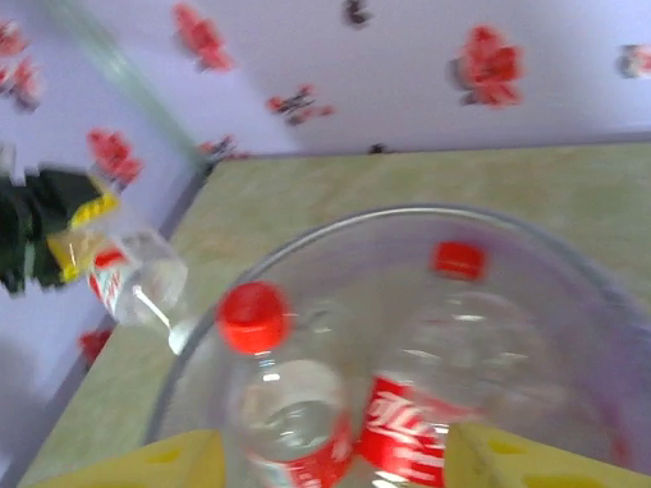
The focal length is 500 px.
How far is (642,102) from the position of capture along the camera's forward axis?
0.559m

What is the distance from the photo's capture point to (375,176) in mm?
752

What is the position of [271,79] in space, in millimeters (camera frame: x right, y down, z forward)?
(-82, -250, 762)

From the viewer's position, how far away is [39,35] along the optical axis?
0.772 m

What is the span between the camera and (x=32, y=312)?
2.589 feet

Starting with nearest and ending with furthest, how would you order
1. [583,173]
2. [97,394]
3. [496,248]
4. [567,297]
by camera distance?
[567,297] → [496,248] → [583,173] → [97,394]

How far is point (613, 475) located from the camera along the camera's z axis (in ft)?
0.222

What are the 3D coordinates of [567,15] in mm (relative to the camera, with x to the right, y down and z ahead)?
(250, -236, 515)

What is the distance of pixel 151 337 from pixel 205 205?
0.879ft

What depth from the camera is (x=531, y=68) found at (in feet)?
1.900

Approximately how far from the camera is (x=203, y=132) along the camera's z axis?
3.134ft

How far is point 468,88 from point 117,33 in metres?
0.572

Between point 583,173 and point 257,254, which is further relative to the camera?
point 257,254

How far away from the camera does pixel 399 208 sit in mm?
302

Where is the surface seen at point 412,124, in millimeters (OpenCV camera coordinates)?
(126, -173, 725)

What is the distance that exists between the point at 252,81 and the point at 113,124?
28.3 centimetres

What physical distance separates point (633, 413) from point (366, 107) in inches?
23.66

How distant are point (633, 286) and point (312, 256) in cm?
35.1

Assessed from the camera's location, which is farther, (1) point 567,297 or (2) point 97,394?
(2) point 97,394

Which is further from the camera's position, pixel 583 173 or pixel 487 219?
pixel 583 173

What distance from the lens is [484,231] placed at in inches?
10.82

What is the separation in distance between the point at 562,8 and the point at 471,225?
365 mm

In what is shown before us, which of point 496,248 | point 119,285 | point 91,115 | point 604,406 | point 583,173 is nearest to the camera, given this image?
point 604,406
